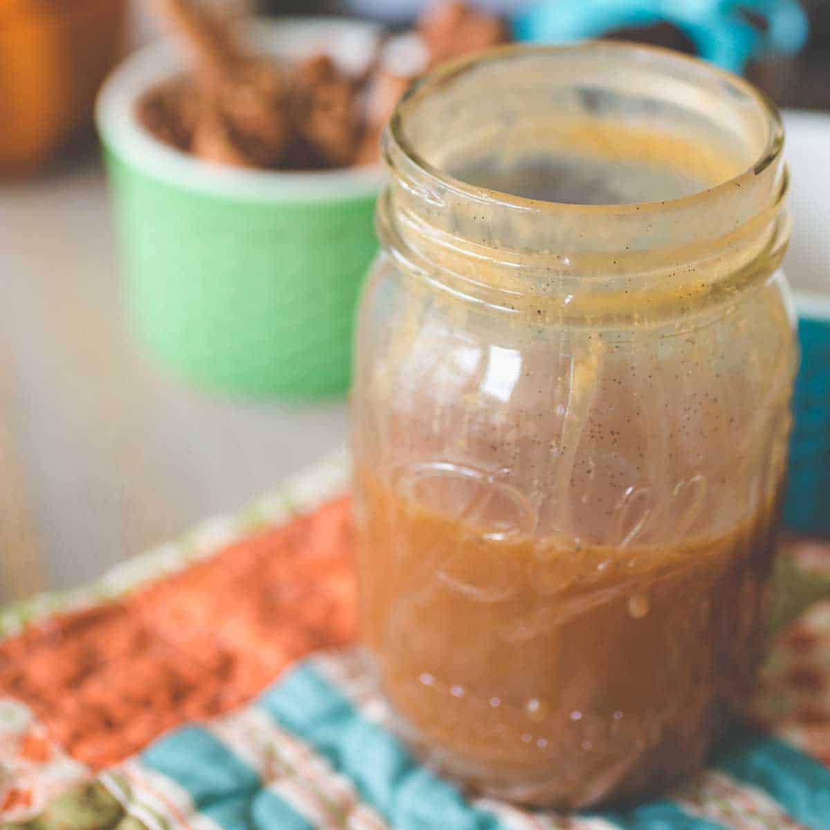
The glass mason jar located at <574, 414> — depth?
30 cm.
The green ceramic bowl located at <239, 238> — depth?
44 cm.
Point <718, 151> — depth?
33 cm.
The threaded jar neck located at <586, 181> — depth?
34 cm.
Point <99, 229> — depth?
55 cm.
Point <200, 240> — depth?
44 cm.
